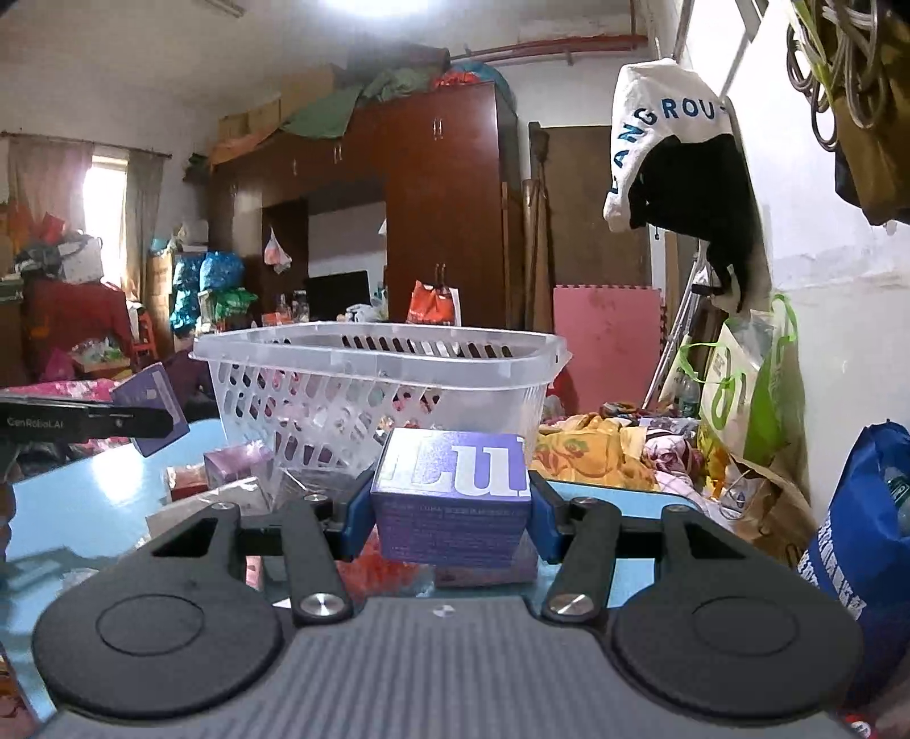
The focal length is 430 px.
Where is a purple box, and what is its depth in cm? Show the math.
Pixel: (450, 496)
Edges: (371, 493), (530, 503)
Apparent size = sqrt((530 - 371)^2 + (503 - 493)^2) = 159 px
Physical size ≈ 4.5 cm
Distance from the camera = focal length * physical size / apparent size = 430 * 4.5 / 159 = 12.2 cm
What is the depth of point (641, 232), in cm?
256.6
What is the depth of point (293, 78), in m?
2.731
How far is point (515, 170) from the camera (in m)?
2.576
